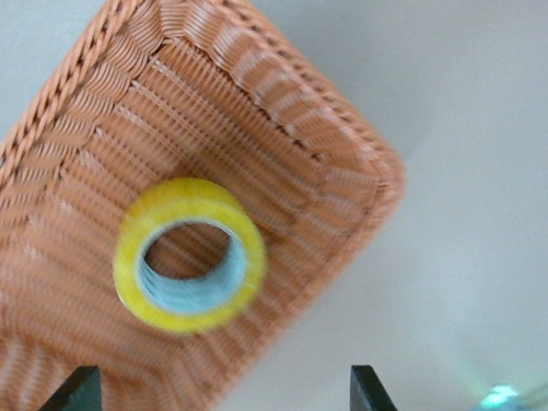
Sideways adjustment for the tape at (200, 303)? Left by 33 millimetres.
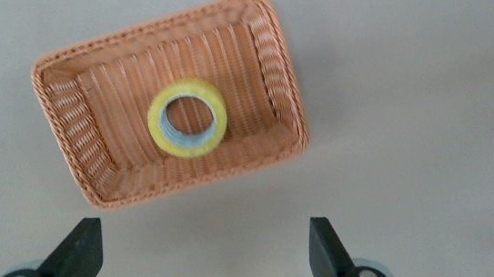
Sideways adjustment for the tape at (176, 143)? Left by 67 millimetres.
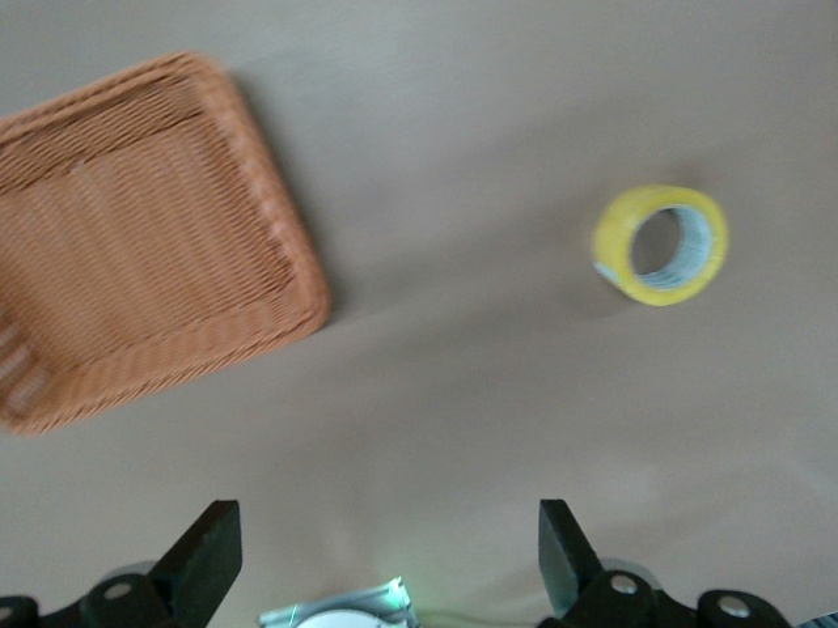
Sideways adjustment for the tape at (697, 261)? Right by 274 millimetres.
